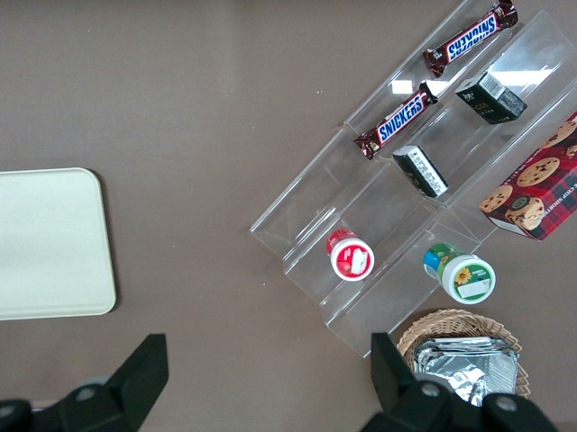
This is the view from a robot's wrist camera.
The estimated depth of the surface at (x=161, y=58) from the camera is 56.0 cm.
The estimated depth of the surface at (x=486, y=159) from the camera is 55.5 cm.
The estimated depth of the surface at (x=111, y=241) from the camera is 60.8 cm.
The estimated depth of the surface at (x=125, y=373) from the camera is 11.3 cm.
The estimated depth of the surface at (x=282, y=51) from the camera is 55.7 cm.
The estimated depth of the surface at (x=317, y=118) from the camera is 57.2 cm.
